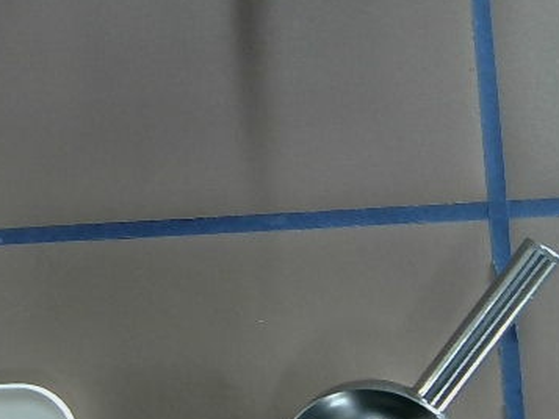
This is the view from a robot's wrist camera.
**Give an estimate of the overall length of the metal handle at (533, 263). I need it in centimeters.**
9.5 cm

